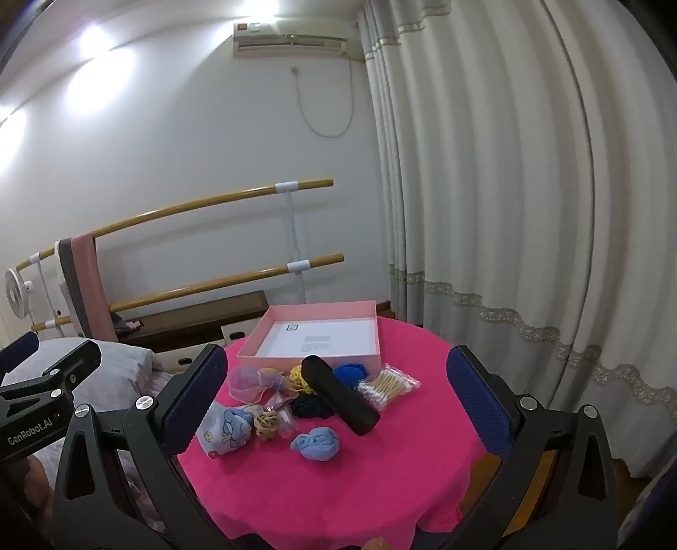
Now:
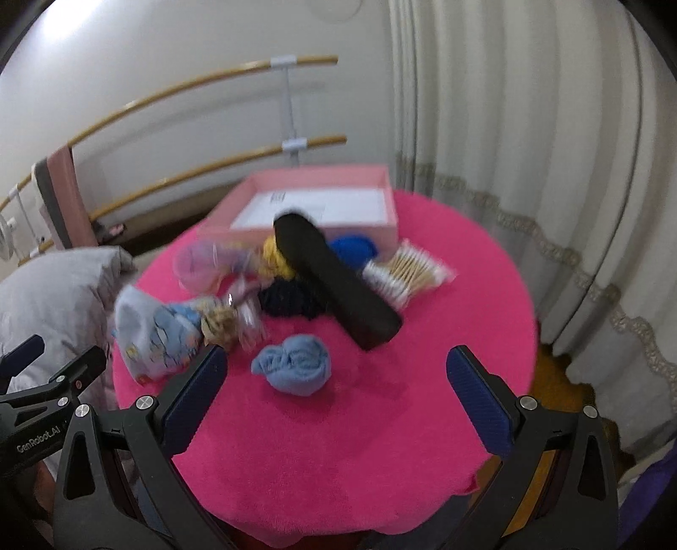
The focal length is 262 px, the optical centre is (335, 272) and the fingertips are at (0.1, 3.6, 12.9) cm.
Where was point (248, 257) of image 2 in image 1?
[281, 380]
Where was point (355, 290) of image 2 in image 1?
[351, 399]
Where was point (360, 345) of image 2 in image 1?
[356, 433]
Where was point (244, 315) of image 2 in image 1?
[283, 417]
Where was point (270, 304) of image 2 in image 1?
[298, 410]
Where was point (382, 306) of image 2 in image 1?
[369, 408]
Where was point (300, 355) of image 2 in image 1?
[321, 437]
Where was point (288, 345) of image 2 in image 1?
[313, 433]
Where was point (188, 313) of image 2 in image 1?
[242, 414]
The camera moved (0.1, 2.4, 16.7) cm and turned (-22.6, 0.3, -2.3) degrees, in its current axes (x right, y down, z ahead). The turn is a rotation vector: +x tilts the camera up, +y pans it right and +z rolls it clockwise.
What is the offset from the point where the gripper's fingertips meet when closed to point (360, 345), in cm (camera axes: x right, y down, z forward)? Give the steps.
Match in image 1: (356, 433)
Lens distortion: too large to triangulate
Estimated depth ≈ 23.4 cm
Right of the camera ≈ 2.3 cm
Down from the camera ≈ 6.8 cm
From the fingertips = (right, down, depth) − fingertips = (2.3, 6.8, 23.4) − (0.1, 3.6, 12.9) = (2.2, 3.2, 10.5) cm
Would closing now pinch that exact spot? no
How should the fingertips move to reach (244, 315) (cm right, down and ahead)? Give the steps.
Match in image 1: (283, 417)
Lens distortion: too large to triangulate
Estimated depth ≈ 23.8 cm
Right of the camera ≈ -8.8 cm
Down from the camera ≈ 4.2 cm
From the fingertips = (right, down, depth) − fingertips = (-8.8, 4.2, 23.8) − (0.1, 3.6, 12.9) = (-8.9, 0.6, 10.9) cm
Would closing now pinch that exact spot? no
